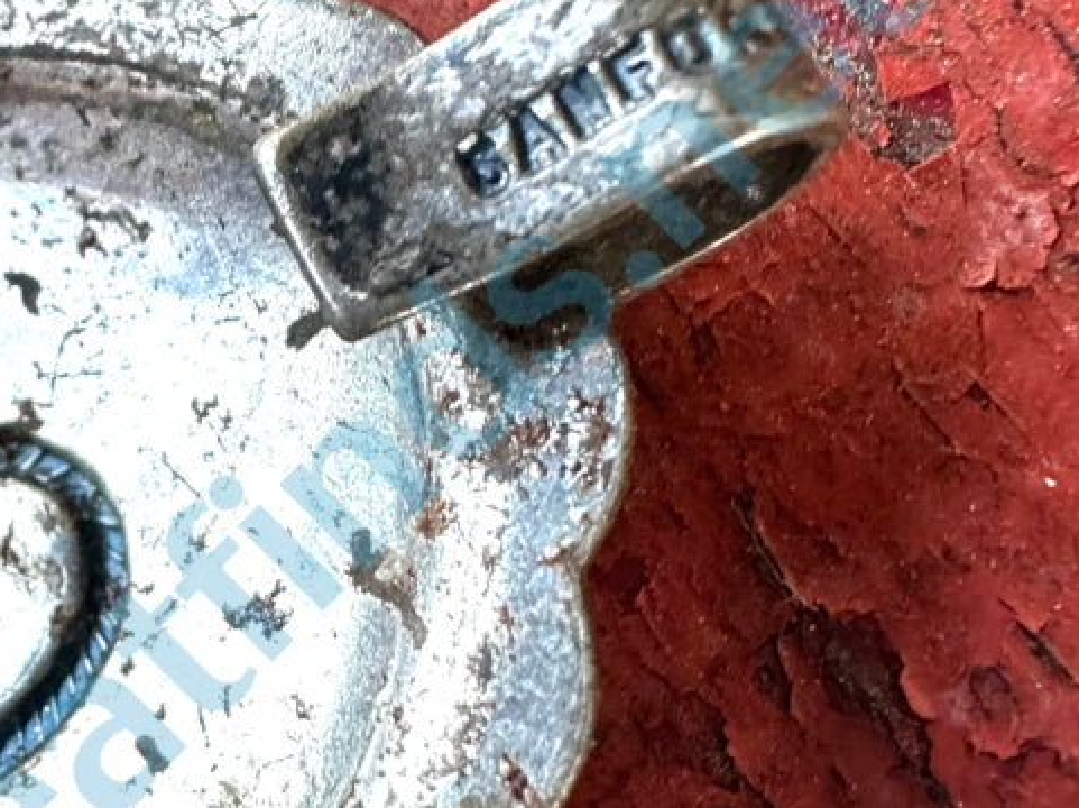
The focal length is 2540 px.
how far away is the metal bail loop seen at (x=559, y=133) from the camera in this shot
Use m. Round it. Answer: 0.06m
